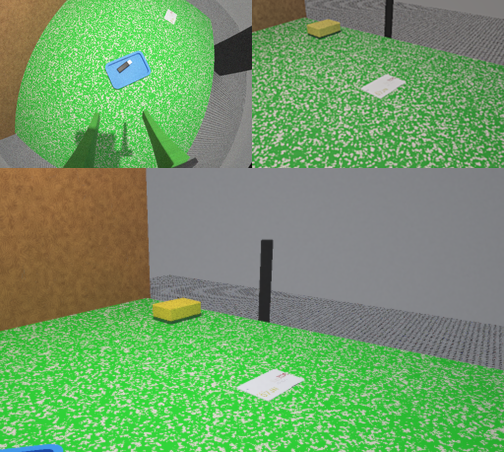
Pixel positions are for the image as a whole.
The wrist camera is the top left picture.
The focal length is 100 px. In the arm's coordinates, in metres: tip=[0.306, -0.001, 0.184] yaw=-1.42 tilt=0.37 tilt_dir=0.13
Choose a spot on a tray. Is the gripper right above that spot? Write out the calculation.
Tray: pixel (130, 72)
Going straight down, the gripper lands at: (117, 100)
Offset right in the image ≈ 0.043 m
Offset up in the image ≈ 0.088 m
Image right, in the arm's axes = (cos(yaw), sin(yaw)) = (cos(-1.42), sin(-1.42)) = (0.150, -0.989)
Image up, in the arm's axes = (-sin(yaw), cos(yaw)) = (0.989, 0.150)
Move = offset right × image right + offset up × image up = 0.043 × (0.150, -0.989) + 0.088 × (0.989, 0.150) = (0.093, -0.029) m
Target = tip + move = (0.306, -0.001) + (0.093, -0.029) = (0.399, -0.030) m
Length of the move = √(0.093² + (-0.029)²) = 0.097 m
Lined up (within 0.02 m)? 0.097 ≥ 0.02, so no
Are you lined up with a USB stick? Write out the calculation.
USB stick: pixel (124, 66)
Going straight down, the gripper lands at: (117, 100)
Offset right in the image ≈ 0.024 m
Offset up in the image ≈ 0.107 m
Image right, in the arm's axes = (cos(yaw), sin(yaw)) = (cos(-1.42), sin(-1.42)) = (0.150, -0.989)
Image up, in the arm's axes = (-sin(yaw), cos(yaw)) = (0.989, 0.150)
Move = offset right × image right + offset up × image up = 0.024 × (0.150, -0.989) + 0.107 × (0.989, 0.150) = (0.109, -0.008) m
Target = tip + move = (0.306, -0.001) + (0.109, -0.008) = (0.415, -0.009) m
Length of the move = √(0.109² + (-0.008)²) = 0.109 m
Lined up (within 0.02 m)? 0.109 ≥ 0.02, so no
